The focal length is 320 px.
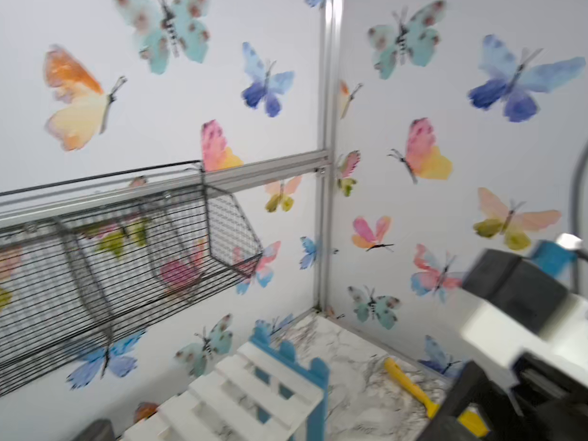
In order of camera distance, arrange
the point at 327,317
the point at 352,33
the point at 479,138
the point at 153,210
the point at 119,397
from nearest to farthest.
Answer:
the point at 153,210, the point at 119,397, the point at 479,138, the point at 352,33, the point at 327,317

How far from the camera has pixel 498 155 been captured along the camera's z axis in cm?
59.9

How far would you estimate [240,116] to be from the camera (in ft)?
2.006

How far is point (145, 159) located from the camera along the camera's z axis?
19.33 inches

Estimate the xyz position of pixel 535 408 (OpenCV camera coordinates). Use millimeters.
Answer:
(138, 103, 190)

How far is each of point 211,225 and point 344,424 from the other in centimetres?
42.7

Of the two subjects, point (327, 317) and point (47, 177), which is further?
point (327, 317)

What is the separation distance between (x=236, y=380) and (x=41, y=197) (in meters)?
0.321

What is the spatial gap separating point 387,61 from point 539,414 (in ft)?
2.122

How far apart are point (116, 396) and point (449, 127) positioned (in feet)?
2.529

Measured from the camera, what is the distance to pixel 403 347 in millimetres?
806

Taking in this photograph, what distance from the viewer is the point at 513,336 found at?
0.477 feet

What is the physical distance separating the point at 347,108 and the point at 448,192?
0.929ft

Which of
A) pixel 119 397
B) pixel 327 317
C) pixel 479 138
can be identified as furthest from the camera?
pixel 327 317

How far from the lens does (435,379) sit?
71.0cm

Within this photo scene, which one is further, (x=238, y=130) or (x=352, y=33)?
(x=352, y=33)

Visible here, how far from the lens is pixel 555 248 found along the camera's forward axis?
0.586ft

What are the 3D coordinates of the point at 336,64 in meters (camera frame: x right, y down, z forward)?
(0.090, -0.320, 0.754)

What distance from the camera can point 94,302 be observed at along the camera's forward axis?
0.456m

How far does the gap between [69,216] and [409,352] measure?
2.513 feet

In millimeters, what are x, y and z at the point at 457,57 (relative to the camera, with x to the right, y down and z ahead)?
(280, -262, 612)

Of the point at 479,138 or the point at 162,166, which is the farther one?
the point at 479,138

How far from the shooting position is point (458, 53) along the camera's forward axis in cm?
60.9
